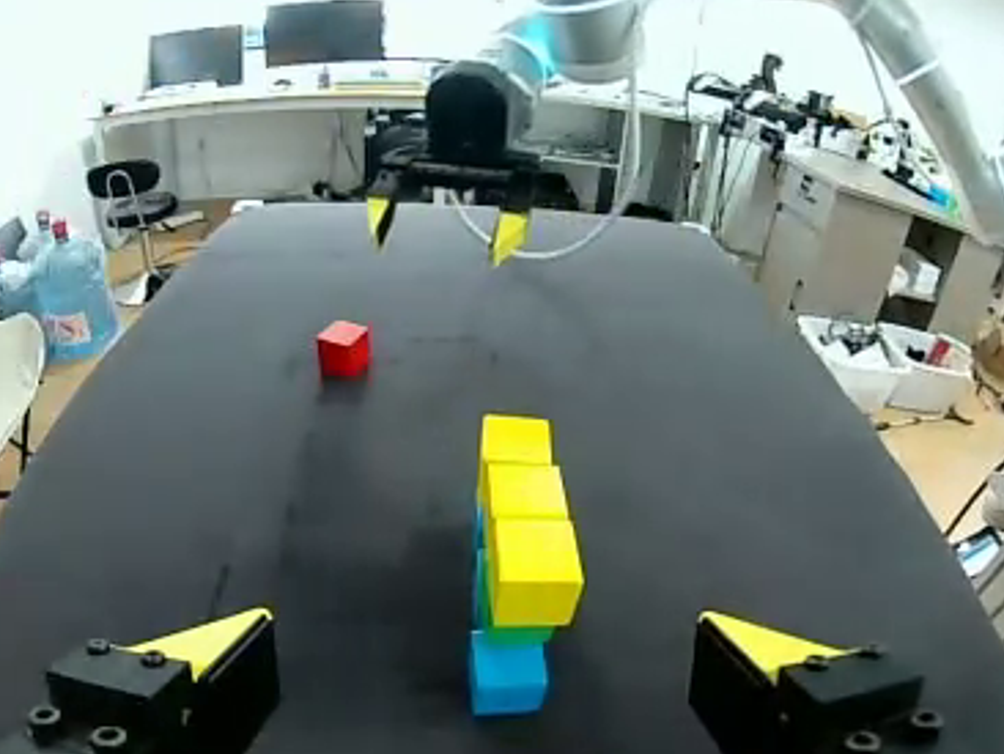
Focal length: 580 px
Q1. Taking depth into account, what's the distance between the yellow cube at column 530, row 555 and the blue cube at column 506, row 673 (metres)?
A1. 0.062 metres

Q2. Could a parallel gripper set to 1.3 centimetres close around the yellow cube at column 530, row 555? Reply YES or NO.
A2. NO

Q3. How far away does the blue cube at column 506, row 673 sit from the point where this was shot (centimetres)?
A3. 22.6 centimetres

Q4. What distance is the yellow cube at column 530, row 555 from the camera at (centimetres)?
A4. 20.6 centimetres

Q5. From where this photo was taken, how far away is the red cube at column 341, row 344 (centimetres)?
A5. 42.1 centimetres

